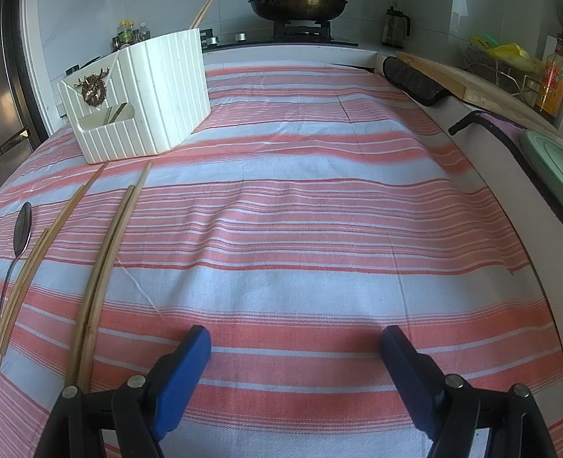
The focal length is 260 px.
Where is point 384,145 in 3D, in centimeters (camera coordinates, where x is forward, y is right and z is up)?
(22.1, 9.5, 8.0)

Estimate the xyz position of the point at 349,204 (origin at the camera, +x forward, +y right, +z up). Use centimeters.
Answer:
(17.2, 4.6, 1.7)

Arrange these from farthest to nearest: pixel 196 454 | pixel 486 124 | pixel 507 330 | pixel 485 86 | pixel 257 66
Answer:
pixel 257 66
pixel 485 86
pixel 486 124
pixel 507 330
pixel 196 454

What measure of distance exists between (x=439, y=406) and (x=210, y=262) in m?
0.132

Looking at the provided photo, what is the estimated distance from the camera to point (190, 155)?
234mm

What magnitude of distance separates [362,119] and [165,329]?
0.901ft

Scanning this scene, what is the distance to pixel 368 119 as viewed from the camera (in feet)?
0.866

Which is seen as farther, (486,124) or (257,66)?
(257,66)

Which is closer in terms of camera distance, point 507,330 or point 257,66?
point 507,330

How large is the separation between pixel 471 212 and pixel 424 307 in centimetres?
9.3

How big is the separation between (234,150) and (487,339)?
0.798 feet

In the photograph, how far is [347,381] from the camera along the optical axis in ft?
0.314

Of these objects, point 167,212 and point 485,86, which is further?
point 485,86

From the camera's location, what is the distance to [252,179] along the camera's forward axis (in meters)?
0.198

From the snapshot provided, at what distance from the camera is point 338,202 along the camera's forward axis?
6.85 inches

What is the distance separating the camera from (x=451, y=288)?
12.1 centimetres

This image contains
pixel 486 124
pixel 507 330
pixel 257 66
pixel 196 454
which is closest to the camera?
pixel 196 454

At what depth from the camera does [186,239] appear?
0.158 meters

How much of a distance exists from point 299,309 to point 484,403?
9.3 centimetres

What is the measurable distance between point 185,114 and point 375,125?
0.677 ft

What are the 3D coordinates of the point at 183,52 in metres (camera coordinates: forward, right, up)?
(0.216, -0.106, 0.191)

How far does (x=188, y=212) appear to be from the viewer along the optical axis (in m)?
0.177

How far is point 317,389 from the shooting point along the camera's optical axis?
0.094 meters
